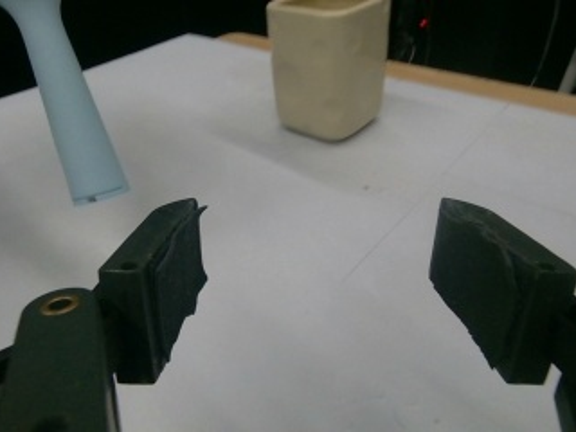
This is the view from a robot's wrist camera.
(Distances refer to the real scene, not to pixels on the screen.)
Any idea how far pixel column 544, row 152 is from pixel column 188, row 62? 44.4 cm
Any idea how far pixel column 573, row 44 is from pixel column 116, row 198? 156.3 cm
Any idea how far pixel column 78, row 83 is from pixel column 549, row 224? 29.1 cm
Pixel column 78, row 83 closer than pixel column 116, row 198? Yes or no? yes
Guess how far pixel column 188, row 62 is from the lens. 54.1 cm
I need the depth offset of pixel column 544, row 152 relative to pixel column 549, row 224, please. 6.3 cm
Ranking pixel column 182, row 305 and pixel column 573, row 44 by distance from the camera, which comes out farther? pixel column 573, row 44
